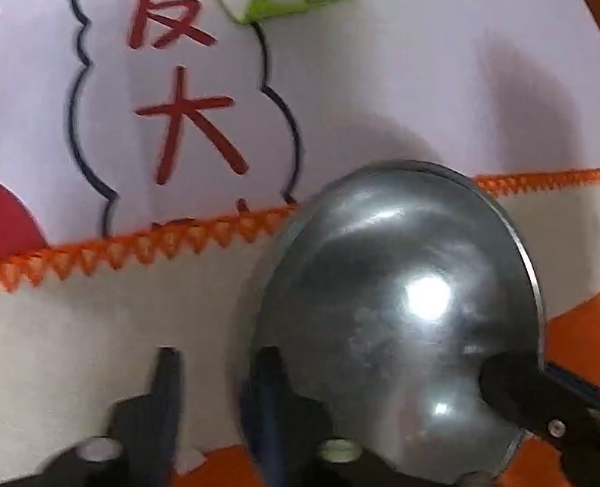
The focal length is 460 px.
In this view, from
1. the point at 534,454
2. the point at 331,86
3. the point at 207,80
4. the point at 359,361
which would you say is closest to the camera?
the point at 359,361

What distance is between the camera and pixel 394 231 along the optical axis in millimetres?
141

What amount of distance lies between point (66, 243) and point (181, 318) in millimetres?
47

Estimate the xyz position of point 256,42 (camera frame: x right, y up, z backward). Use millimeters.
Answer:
(-16, 86, -186)

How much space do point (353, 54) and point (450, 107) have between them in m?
0.059

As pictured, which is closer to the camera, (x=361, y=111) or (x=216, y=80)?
(x=216, y=80)

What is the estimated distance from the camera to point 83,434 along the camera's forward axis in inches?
5.25

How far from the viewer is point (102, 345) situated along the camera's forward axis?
141 millimetres

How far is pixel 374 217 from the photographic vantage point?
0.450 ft

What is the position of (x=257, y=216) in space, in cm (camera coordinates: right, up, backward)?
(-1.6, 1.0, -17.2)

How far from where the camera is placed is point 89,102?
0.501 feet

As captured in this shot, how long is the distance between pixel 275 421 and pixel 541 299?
107 millimetres

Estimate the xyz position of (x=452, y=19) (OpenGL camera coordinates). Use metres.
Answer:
(0.096, 0.131, -0.243)

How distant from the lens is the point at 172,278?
0.155 meters

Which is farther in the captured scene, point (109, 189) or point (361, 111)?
point (361, 111)

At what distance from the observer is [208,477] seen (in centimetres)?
14.8

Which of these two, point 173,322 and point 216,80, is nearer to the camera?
point 173,322

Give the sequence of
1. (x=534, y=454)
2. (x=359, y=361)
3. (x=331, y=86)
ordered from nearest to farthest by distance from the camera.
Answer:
1. (x=359, y=361)
2. (x=331, y=86)
3. (x=534, y=454)

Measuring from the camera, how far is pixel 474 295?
0.150 m

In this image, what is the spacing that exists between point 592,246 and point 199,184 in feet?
0.830

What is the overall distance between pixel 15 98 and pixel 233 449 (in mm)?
153

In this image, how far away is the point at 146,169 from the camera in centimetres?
15.8

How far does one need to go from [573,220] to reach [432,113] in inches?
4.88
